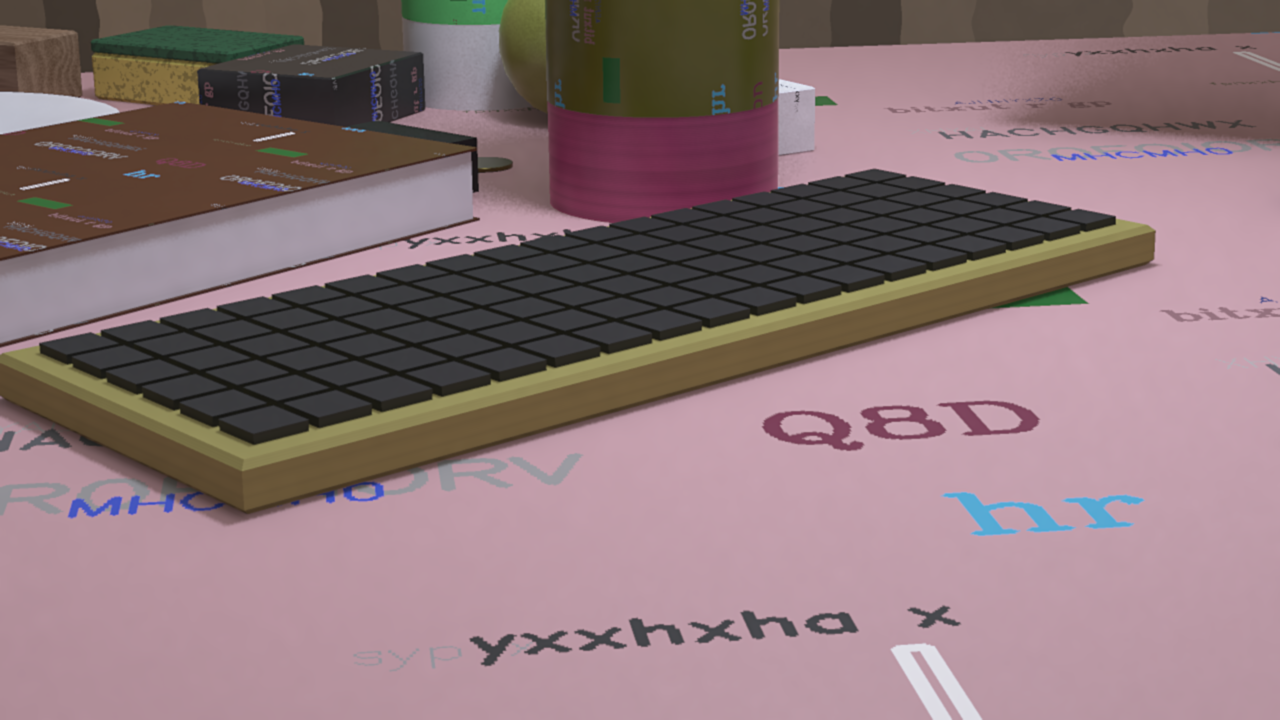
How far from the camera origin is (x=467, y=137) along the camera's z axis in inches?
35.30

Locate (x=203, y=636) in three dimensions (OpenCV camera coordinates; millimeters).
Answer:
(-92, 58, 483)

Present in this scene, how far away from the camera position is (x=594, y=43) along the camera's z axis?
2.728 ft

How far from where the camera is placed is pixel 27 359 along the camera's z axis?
0.635 m

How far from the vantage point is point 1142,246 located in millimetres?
771

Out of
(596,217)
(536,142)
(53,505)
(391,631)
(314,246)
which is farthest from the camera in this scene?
(536,142)

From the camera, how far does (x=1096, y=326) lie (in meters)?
0.705

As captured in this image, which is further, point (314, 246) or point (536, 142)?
point (536, 142)

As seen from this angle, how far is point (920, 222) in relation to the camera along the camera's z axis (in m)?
0.768

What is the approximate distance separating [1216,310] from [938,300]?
0.090m

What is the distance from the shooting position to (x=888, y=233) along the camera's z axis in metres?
0.756

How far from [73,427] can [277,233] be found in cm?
18.0

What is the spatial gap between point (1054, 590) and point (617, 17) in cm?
38.0

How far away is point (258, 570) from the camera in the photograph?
519mm

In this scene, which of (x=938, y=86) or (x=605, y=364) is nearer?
(x=605, y=364)

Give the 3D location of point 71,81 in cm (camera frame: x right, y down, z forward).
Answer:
(-27.5, -13.5, 111.2)

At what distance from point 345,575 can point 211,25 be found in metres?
3.371
